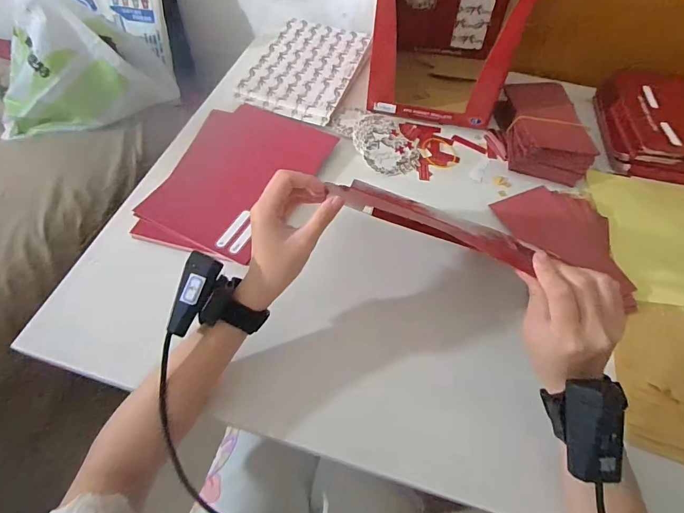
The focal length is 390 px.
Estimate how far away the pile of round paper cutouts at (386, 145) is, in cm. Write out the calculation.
Opposite edges: (363, 115), (409, 172)
Physical span ≈ 11.6 cm
Span in pixels = √((409 − 363)² + (172 − 115)²) = 73 px
Distance from the camera = focal length × physical span ÷ span in pixels = 390 × 11.6 ÷ 73 = 62.0 cm
